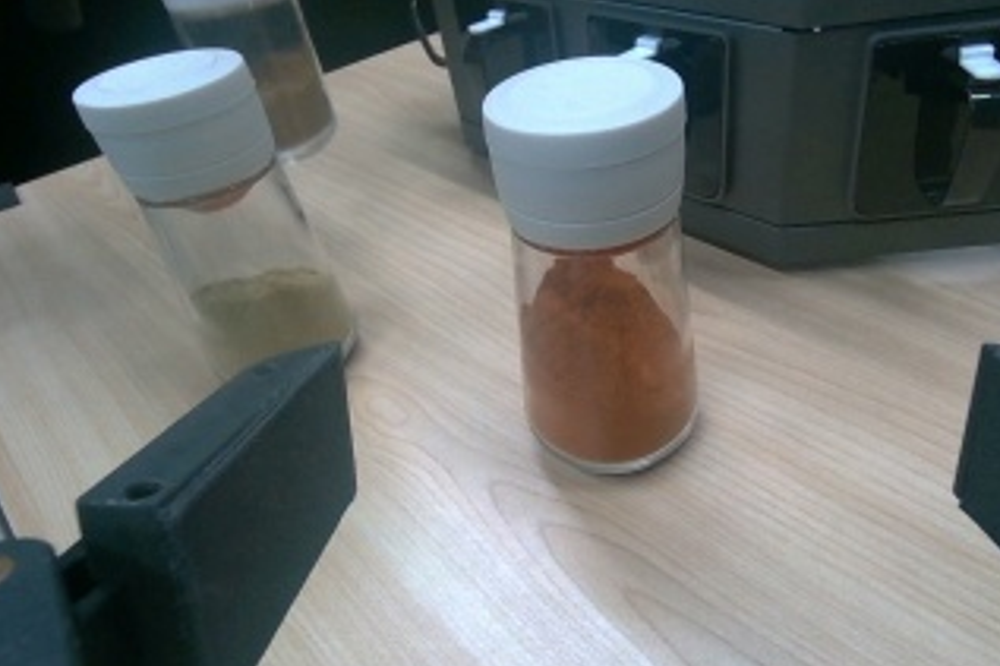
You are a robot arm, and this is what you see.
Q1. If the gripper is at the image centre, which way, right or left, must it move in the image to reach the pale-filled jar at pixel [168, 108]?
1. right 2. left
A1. 2

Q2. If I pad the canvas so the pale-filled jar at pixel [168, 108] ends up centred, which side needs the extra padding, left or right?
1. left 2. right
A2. 1

